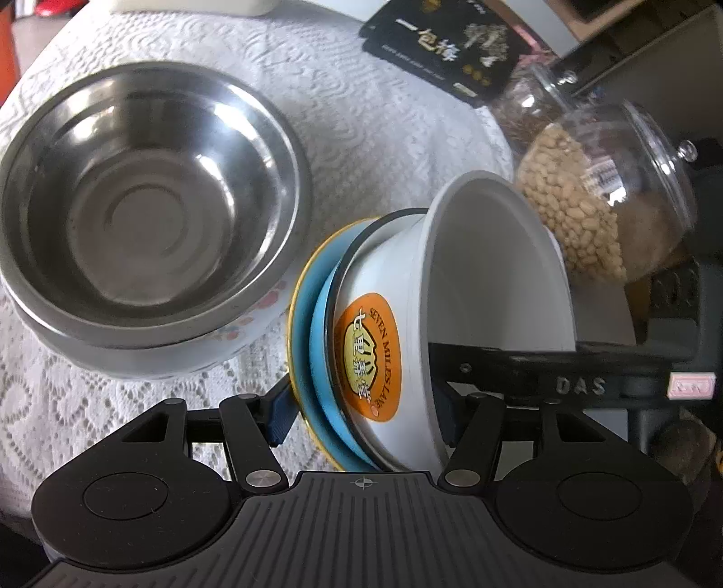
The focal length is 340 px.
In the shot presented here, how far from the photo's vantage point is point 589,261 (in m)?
0.377

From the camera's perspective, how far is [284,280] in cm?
16.8

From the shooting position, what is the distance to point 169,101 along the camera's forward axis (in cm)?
15.6

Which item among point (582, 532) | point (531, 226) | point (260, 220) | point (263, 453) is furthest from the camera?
point (260, 220)

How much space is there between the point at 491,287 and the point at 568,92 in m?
0.521

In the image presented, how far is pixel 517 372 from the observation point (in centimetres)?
12.5

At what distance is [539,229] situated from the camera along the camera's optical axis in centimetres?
15.6

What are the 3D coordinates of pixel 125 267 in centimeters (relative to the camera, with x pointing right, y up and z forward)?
(-13.5, 1.7, 15.7)

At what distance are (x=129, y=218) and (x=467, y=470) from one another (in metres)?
0.208

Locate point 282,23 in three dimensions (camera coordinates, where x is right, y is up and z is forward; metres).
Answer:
(-0.103, 0.346, 0.314)

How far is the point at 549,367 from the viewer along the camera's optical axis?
0.116 metres

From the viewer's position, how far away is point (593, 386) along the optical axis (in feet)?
0.354

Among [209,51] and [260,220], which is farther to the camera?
[209,51]

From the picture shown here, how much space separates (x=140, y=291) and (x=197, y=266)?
38 millimetres

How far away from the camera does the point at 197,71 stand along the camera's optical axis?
0.152 m

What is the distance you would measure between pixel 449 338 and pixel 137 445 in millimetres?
169

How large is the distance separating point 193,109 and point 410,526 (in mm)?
227

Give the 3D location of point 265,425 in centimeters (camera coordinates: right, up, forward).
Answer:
(-2.9, -3.8, 9.2)

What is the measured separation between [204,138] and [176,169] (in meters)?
0.027

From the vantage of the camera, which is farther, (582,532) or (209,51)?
(209,51)

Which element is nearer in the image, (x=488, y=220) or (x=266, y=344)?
(x=488, y=220)

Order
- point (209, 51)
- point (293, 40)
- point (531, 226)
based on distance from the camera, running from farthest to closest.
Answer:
point (293, 40) > point (209, 51) > point (531, 226)

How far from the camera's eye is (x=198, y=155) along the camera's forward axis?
0.189 m
